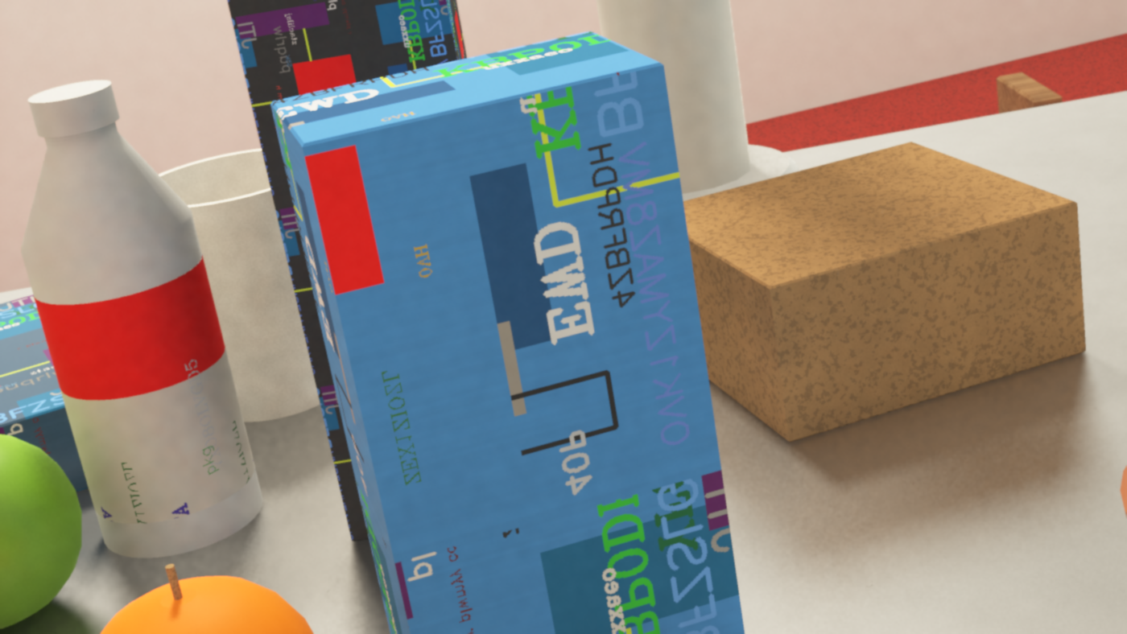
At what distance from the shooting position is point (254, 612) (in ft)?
1.56

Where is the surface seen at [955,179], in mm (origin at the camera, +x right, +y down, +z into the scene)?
(165, -58, 719)

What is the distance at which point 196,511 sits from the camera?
25.55 inches

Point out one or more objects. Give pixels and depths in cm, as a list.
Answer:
- box [881,285]: 65.0 cm

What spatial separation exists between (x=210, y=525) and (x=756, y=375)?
0.22 meters

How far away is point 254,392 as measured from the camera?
2.485 ft

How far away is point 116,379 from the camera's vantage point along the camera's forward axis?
0.63 m

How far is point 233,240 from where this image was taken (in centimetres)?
72.4

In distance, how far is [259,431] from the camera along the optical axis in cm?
75.4

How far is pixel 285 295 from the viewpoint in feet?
2.44

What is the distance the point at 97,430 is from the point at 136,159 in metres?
0.10

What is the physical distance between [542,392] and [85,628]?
8.79 inches

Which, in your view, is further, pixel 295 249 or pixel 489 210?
pixel 295 249

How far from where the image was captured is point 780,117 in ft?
14.39

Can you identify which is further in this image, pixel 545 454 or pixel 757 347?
pixel 757 347

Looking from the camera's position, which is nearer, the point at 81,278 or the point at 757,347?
the point at 81,278

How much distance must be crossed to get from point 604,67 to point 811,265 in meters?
0.20

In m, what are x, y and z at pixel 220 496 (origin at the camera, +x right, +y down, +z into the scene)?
(-0.132, 0.069, 0.654)
